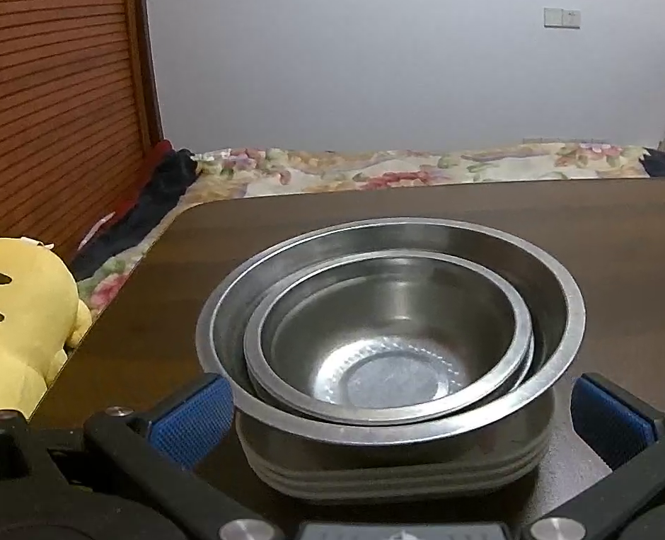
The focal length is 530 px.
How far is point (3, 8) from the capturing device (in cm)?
74.8

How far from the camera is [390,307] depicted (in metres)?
0.286

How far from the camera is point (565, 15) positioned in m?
1.933

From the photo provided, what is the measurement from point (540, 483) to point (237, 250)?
1.129 ft

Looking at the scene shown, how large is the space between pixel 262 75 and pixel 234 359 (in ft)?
7.110

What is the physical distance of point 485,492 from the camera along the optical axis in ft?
0.704

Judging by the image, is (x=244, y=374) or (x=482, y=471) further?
(x=244, y=374)

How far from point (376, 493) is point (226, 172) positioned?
1.336 metres

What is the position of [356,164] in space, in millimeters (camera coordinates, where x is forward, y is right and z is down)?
(1538, 69, -309)

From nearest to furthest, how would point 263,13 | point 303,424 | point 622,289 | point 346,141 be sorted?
point 303,424 → point 622,289 → point 263,13 → point 346,141

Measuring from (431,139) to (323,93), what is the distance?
52.0 cm

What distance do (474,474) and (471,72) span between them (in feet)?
7.190

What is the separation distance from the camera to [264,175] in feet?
4.779

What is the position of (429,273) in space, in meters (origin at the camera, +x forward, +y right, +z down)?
(0.280, 0.052, 0.002)

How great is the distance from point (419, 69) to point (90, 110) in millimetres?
1467

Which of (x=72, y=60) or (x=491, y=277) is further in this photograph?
(x=72, y=60)

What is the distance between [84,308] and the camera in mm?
777

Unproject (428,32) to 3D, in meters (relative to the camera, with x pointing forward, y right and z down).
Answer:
(2.050, 0.382, -1.005)

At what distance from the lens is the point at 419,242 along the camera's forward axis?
296 millimetres

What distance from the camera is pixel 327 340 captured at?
280 mm

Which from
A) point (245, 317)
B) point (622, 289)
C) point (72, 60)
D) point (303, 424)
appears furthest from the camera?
point (72, 60)

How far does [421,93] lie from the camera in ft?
7.123
